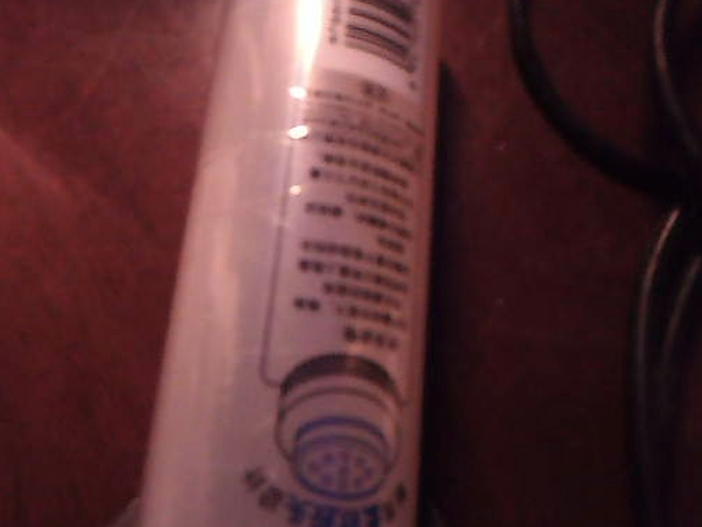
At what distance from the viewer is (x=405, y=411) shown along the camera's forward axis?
0.08 meters

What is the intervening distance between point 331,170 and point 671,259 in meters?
0.07

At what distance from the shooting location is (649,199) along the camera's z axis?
0.12m

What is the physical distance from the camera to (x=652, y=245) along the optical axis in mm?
116

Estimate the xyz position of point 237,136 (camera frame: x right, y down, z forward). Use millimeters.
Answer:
(-16, -18, 90)

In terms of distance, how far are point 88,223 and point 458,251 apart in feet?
0.24

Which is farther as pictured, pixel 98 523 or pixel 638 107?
pixel 638 107

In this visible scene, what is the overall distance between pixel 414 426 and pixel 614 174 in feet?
0.23

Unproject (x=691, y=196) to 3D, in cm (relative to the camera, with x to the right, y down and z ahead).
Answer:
(6.1, -1.2, 11.5)

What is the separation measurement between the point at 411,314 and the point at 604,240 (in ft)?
0.17

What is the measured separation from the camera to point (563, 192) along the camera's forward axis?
12.3 centimetres

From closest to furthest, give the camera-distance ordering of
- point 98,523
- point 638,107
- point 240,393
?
1. point 240,393
2. point 98,523
3. point 638,107

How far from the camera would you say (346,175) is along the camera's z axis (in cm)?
8.7

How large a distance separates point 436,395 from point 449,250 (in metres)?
0.03

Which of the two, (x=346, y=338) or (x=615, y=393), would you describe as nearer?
(x=346, y=338)

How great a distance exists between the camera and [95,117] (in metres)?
0.13

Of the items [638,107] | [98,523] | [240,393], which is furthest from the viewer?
[638,107]

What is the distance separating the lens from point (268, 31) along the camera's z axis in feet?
0.30

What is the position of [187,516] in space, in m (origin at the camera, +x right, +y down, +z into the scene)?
(-0.019, 0.030, 0.076)

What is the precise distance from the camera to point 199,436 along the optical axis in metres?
0.08

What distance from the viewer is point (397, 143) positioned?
0.300ft

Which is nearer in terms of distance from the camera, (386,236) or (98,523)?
(386,236)

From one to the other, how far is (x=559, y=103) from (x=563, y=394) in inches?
2.27
